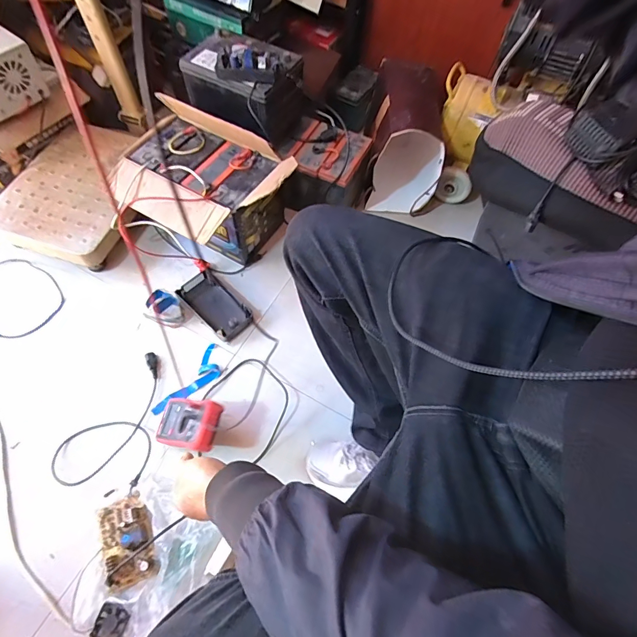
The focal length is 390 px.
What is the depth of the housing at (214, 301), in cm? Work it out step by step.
Edge pixels: (190, 279), (242, 332)
Actual size ≈ 18.3 cm
Size in pixels = √((242 − 190)² + (332 − 279)²) = 74 px
Distance from the camera = focal length × actual size ÷ size in pixels = 390 × 18.3 ÷ 74 = 96.4 cm
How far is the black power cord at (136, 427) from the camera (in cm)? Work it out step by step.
Edge pixels: (161, 362), (52, 477)
Actual size ≈ 33.5 cm
Size in pixels = √((161 − 52)² + (477 − 362)²) = 158 px
Distance from the camera = focal length × actual size ÷ size in pixels = 390 × 33.5 ÷ 158 = 82.7 cm
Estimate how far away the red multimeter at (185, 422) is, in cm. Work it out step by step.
Edge pixels: (162, 414), (216, 431)
Actual size ≈ 10.9 cm
Size in pixels = √((216 − 162)² + (431 − 414)²) = 57 px
Distance from the camera = focal length × actual size ÷ size in pixels = 390 × 10.9 ÷ 57 = 74.6 cm
